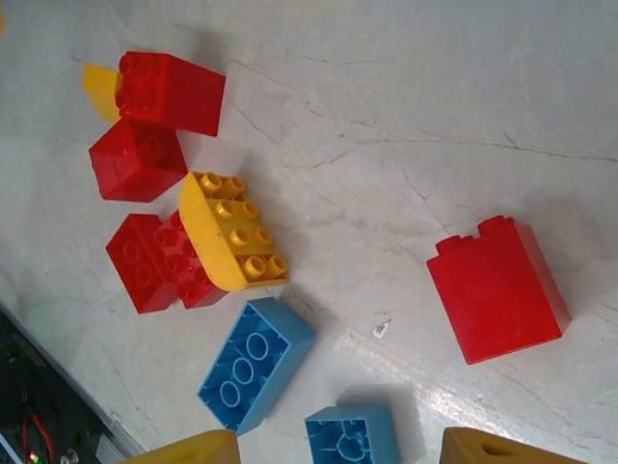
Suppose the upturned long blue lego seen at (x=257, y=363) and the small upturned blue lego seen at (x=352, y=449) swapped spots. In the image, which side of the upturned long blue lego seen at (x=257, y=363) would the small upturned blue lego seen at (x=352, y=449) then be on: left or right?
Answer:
left
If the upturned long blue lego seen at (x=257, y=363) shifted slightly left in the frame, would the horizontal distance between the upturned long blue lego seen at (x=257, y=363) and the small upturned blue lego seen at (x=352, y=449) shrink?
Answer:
no
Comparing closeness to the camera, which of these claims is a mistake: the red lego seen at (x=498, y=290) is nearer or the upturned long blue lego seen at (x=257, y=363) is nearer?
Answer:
the upturned long blue lego is nearer
